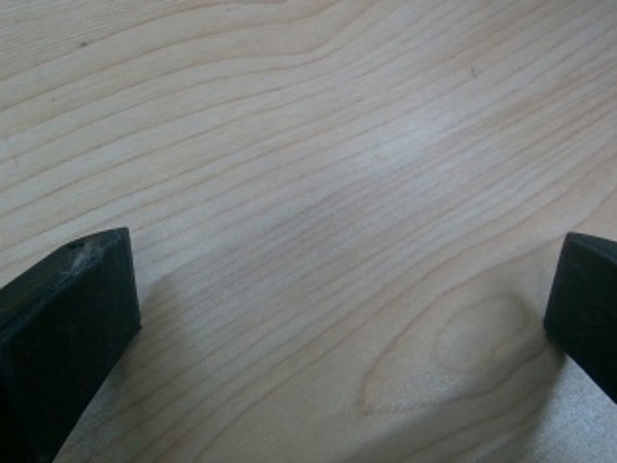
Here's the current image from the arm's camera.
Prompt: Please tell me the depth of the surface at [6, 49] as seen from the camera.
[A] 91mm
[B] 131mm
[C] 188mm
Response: [B]

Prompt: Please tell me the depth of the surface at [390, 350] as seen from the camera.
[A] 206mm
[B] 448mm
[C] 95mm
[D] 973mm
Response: [C]

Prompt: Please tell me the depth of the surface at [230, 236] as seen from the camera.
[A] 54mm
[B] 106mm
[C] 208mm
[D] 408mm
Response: [B]

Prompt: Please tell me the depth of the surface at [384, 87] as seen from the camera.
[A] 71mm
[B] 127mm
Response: [B]

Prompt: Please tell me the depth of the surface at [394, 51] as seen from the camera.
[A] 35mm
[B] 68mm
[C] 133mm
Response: [C]

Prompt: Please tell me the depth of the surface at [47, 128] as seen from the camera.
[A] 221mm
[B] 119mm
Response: [B]

